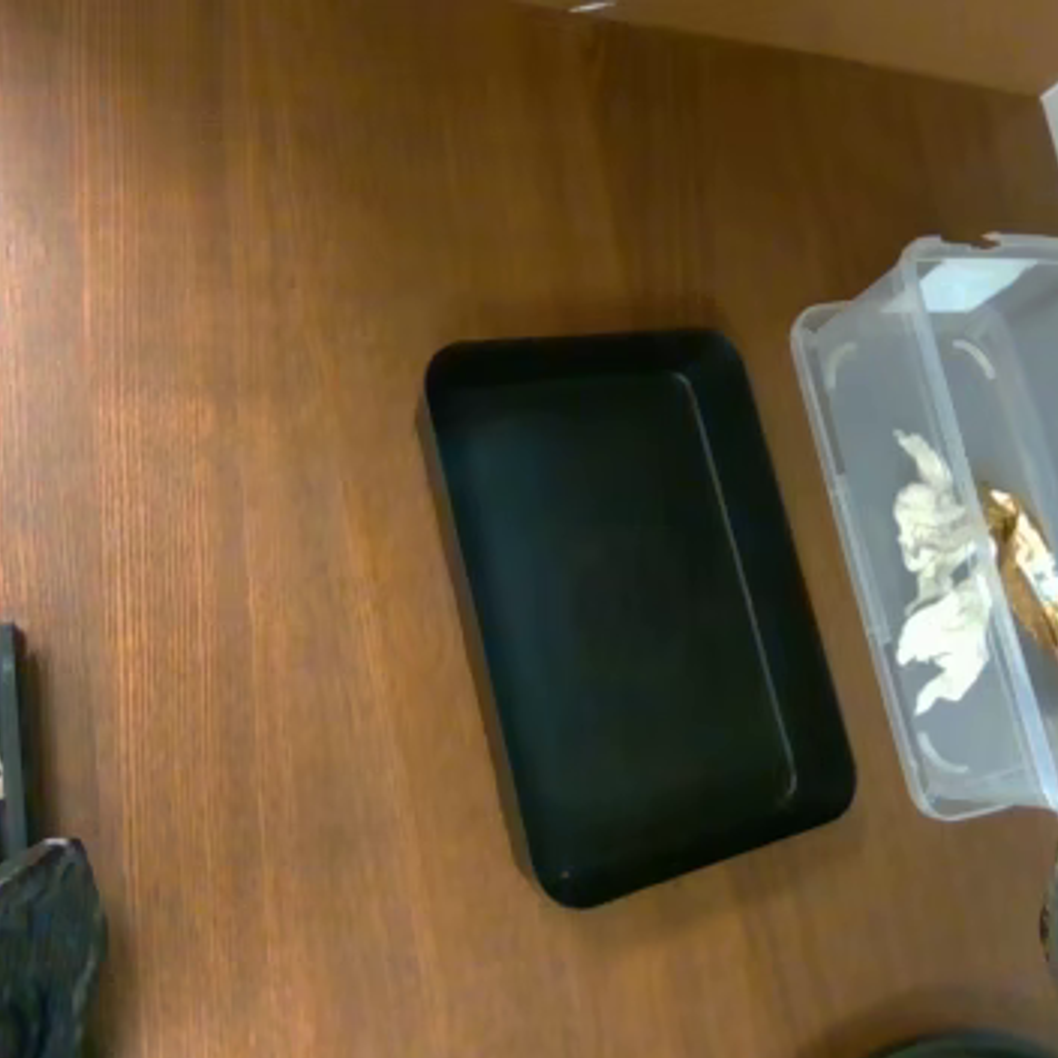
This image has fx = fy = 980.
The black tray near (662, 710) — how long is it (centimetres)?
around 28.1 centimetres

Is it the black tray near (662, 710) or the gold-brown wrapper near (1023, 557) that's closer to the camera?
the black tray

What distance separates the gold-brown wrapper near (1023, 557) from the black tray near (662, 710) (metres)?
around 0.262 metres

